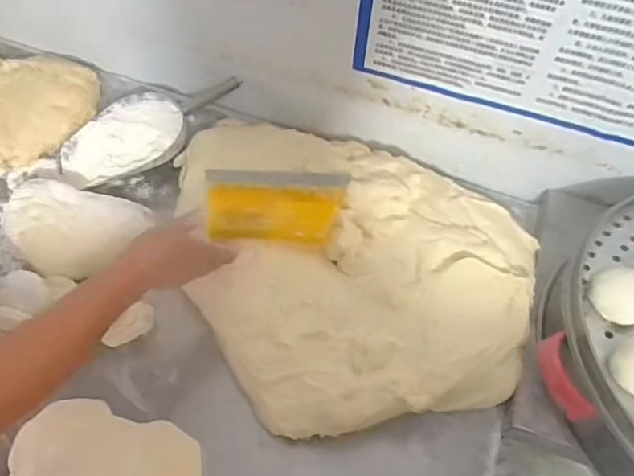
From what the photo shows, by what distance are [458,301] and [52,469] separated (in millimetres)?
507

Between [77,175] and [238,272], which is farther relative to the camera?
[77,175]

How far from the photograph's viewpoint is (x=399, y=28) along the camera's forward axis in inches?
29.76

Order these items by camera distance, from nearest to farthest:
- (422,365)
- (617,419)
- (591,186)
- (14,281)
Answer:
1. (617,419)
2. (422,365)
3. (14,281)
4. (591,186)

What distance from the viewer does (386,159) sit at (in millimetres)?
801

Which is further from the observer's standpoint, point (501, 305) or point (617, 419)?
point (501, 305)

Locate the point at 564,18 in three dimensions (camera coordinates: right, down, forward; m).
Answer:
(0.304, -0.270, 0.664)

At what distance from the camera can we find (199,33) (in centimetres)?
89.1

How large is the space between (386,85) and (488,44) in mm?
171

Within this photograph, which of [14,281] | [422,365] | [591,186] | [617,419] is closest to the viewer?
[617,419]

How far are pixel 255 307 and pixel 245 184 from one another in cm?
17.9

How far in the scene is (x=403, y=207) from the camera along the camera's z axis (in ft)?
2.436

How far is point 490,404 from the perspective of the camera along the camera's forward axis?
26.03 inches

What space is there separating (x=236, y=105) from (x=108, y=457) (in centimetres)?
60.4

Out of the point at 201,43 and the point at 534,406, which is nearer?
the point at 534,406

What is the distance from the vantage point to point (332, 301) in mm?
649

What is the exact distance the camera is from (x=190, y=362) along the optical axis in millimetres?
708

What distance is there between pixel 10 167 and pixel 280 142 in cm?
43.1

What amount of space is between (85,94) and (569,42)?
2.466ft

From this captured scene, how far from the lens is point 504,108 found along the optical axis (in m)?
0.792

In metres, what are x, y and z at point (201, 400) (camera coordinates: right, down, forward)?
(-0.144, 0.202, 0.671)

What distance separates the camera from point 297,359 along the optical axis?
0.631m

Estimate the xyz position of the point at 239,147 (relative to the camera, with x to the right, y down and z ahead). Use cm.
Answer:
(-11.9, -13.7, 82.5)
